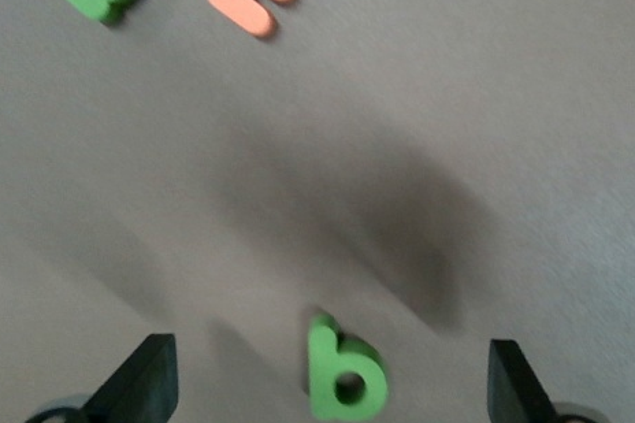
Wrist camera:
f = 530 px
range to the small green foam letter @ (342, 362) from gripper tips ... 0.4 cm
